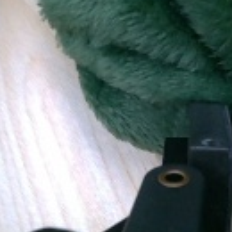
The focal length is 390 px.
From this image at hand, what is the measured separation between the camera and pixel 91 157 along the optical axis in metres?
0.129

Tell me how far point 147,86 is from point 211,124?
2.6 cm

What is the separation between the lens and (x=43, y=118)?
141mm

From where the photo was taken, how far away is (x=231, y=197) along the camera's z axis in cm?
7.3

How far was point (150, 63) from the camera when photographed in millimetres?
105

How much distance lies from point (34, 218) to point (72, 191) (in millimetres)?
14

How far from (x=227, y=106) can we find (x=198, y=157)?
0.022m

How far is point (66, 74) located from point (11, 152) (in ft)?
0.106

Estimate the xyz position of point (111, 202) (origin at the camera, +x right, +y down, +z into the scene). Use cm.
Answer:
(-0.1, 2.6, 12.2)

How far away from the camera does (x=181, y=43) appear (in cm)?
10.3

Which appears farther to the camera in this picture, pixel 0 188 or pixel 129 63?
pixel 0 188

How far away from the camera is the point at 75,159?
0.131 m

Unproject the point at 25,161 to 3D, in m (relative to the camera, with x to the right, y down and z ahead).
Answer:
(-0.029, 0.015, 0.138)

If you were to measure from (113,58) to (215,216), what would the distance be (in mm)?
56

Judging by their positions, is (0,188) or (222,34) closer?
(222,34)

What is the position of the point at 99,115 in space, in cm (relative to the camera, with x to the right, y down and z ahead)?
(-0.5, 0.0, 13.0)

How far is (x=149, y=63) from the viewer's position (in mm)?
107

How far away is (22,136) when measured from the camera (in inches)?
5.57

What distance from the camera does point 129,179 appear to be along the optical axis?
12.2 cm
